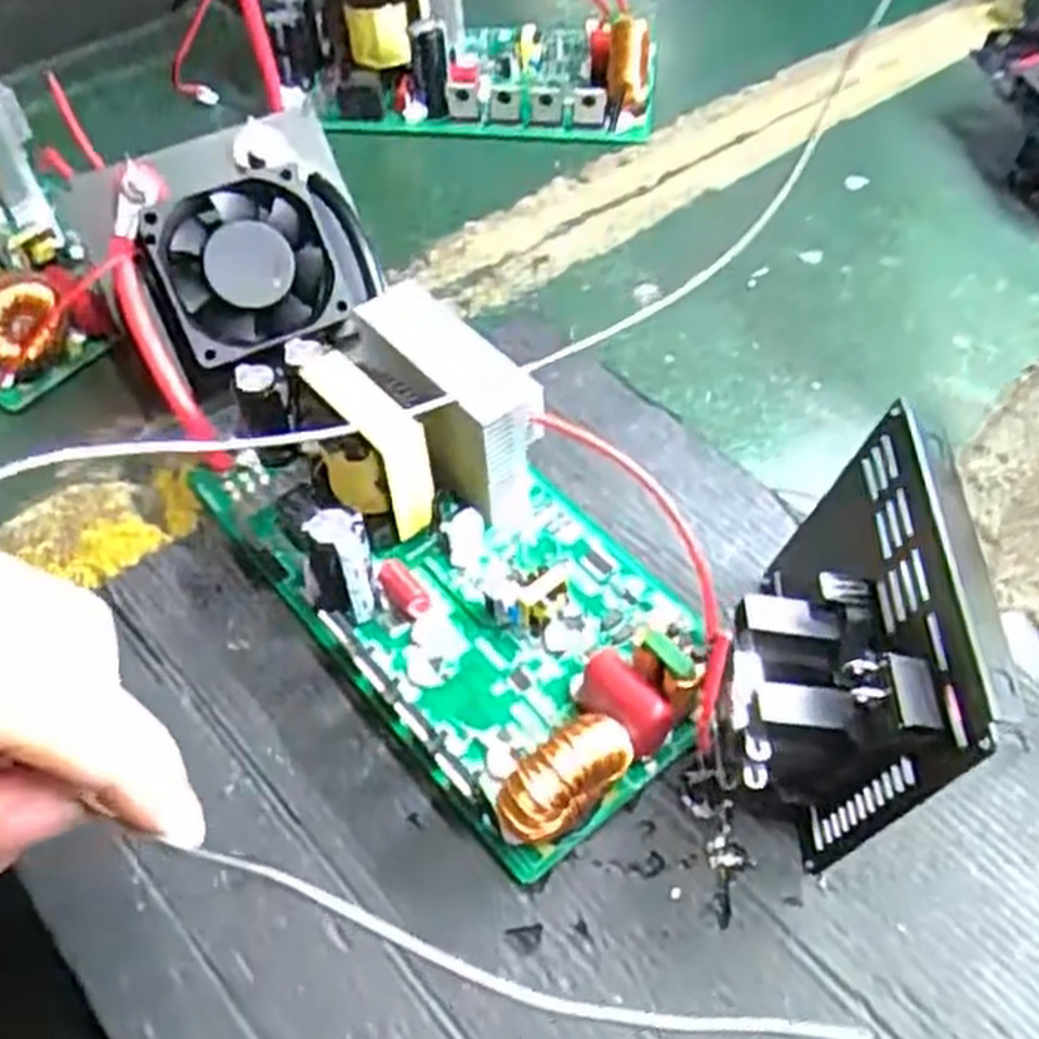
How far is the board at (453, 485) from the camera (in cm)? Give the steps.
Endpoints: (131, 178), (668, 764)
True span ≈ 26.5 cm
Span in the image = √((668 − 131)² + (764 − 178)²) = 795 px
Focal length ≈ 1030 px
Distance from the camera = focal length × true span ÷ span in the image = 1030 × 26.5 ÷ 795 = 34.3 cm
